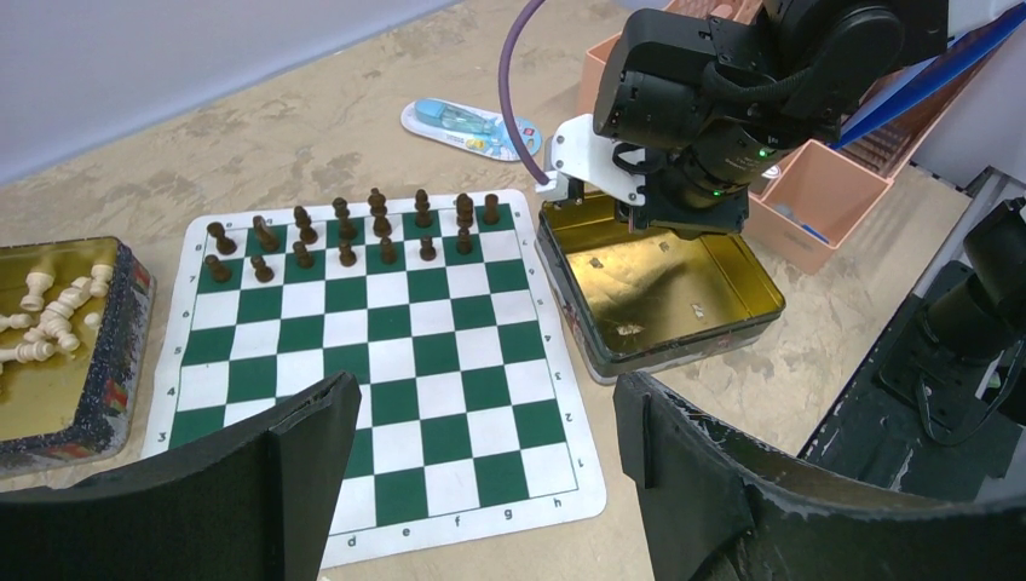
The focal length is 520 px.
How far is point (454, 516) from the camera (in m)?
0.372
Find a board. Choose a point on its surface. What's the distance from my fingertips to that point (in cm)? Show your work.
Where the fingertips would meet: at (493, 383), depth: about 14.8 cm
Board: at (472, 466), depth: about 39.2 cm
Forward = object depth - fingertip depth = 39.2 - 14.8 = 24.4 cm
Right of the fingertips: about -2.9 cm
Down from the fingertips: about 10.4 cm
Distance = sqrt(forward^2 + right^2 + down^2) = sqrt(24.4^2 + (-2.9)^2 + 10.4^2) = 26.7 cm
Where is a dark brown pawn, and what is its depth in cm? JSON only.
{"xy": [219, 271], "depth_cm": 46.2}
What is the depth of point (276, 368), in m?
0.423
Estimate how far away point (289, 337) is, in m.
0.440
